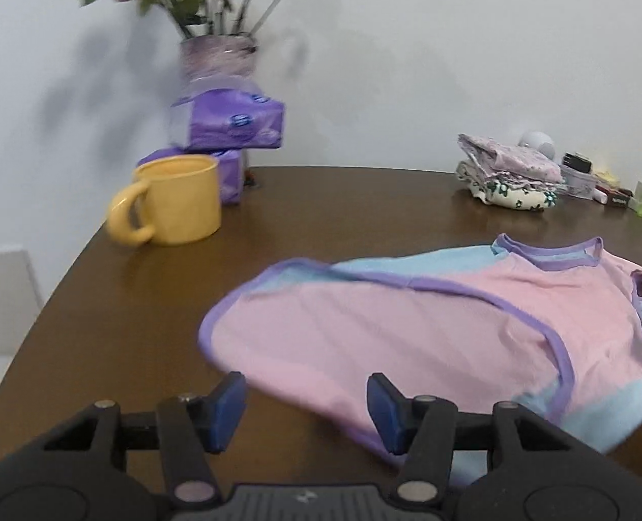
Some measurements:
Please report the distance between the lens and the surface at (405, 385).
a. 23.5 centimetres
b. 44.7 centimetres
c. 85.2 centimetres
a. 23.5 centimetres

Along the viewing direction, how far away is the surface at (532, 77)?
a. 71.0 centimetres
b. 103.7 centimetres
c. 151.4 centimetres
a. 71.0 centimetres

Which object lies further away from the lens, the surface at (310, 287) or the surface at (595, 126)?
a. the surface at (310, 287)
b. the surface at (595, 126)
b. the surface at (595, 126)

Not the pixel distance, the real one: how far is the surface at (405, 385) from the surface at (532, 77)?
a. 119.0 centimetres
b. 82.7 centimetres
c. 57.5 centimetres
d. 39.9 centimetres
b. 82.7 centimetres

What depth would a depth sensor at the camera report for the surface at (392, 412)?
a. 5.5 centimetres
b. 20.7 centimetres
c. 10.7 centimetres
c. 10.7 centimetres

